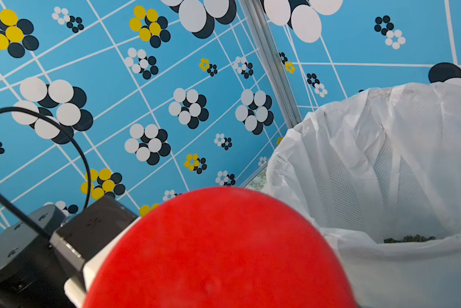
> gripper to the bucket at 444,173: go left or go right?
right
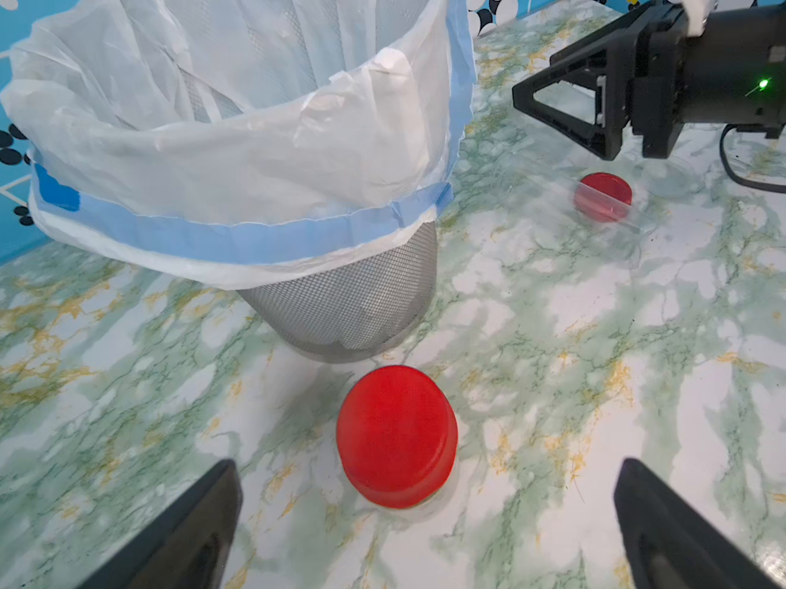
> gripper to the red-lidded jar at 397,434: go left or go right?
left
